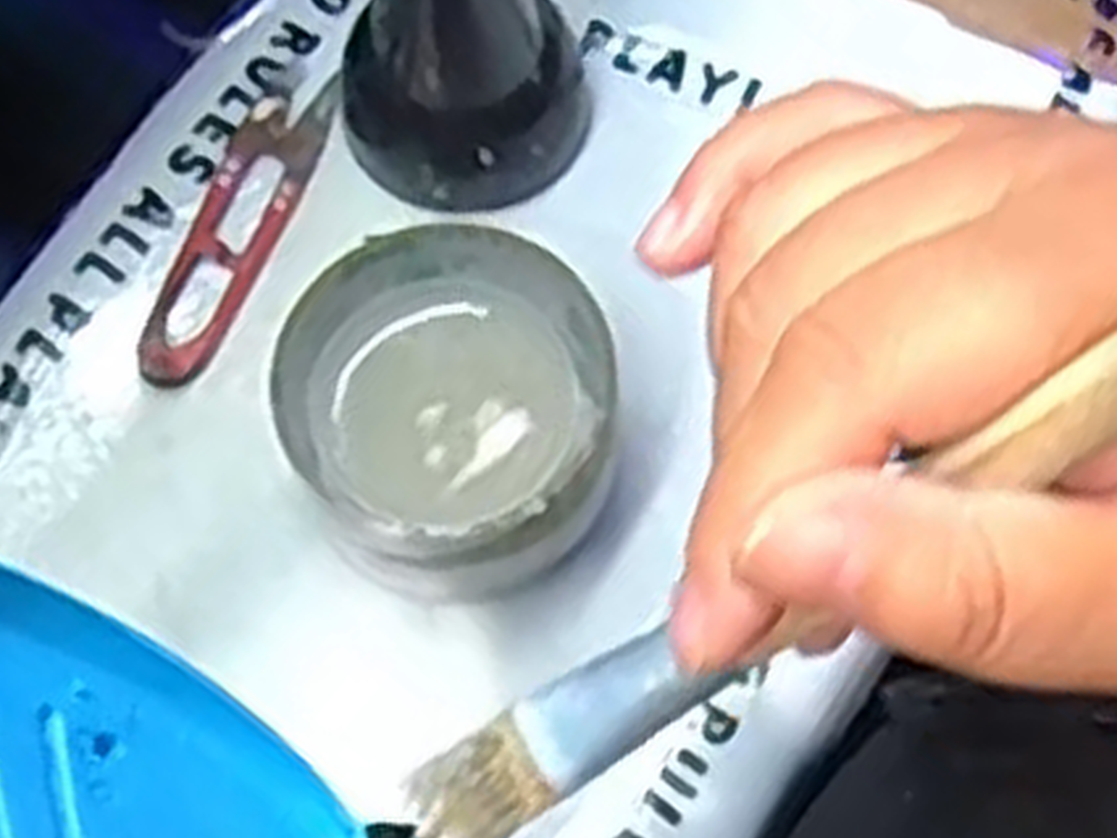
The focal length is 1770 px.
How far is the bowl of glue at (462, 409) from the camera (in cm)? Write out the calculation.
Endpoints: (441, 222), (441, 597)
True size ≈ 9.4 cm
Size in pixels = 597 - 222 = 375 px
Distance from the camera = focal length × true size / size in pixels = 1770 × 9.4 / 375 = 44.4 cm
